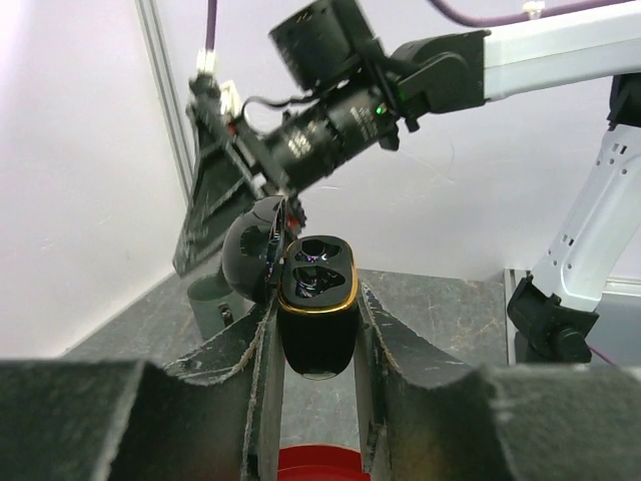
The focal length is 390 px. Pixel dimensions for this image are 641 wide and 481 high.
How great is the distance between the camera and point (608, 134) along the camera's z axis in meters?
0.373

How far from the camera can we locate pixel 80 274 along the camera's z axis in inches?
28.63

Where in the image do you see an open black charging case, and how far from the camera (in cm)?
[316,301], 10.4 cm

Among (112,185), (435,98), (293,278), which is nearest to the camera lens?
(293,278)

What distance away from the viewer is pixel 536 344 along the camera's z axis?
17.61 inches

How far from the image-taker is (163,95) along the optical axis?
0.868 meters

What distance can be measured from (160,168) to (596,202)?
83.0 cm

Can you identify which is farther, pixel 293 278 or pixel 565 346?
pixel 565 346

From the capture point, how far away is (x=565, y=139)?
0.658 meters

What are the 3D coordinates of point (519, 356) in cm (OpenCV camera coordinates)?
(26.4, 15.6, 53.2)

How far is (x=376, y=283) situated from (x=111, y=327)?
20.27 inches

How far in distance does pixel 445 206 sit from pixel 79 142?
695 mm

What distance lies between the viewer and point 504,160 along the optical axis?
27.68 inches

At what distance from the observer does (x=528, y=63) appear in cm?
28.6

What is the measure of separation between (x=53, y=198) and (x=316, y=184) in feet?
1.600

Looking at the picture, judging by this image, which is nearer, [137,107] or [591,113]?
[591,113]

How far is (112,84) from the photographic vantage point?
758 mm

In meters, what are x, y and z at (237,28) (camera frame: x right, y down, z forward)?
(-0.174, -0.420, 0.766)
